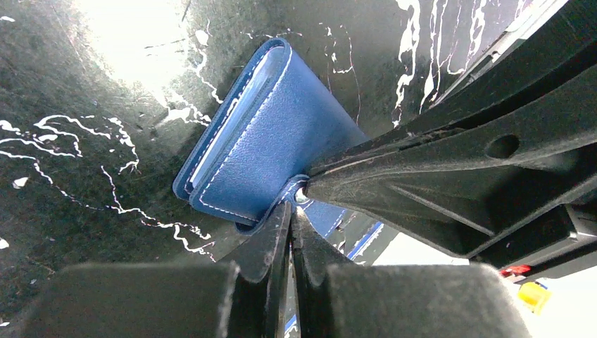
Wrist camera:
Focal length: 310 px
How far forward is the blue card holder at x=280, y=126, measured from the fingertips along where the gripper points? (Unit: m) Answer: Around 0.014 metres to go.
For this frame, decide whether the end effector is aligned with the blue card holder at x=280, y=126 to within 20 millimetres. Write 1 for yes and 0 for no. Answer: 0
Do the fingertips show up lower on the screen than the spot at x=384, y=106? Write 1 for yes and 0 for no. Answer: 1.
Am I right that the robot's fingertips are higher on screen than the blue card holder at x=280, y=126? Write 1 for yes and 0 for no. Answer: 0.
